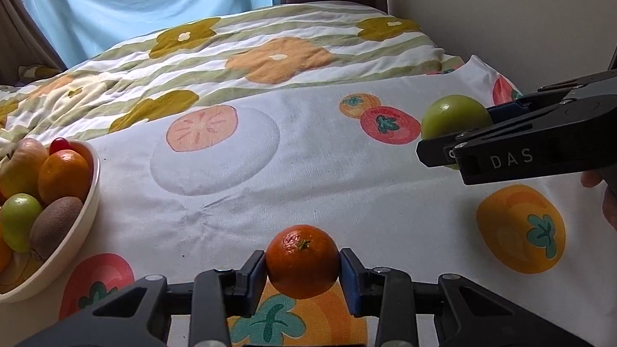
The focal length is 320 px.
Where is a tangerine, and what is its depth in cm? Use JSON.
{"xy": [302, 256], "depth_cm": 13.3}
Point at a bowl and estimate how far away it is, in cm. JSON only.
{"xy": [80, 227], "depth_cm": 20.3}
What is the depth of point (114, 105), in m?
0.778
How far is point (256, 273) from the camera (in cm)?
12.0
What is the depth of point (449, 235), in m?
0.211
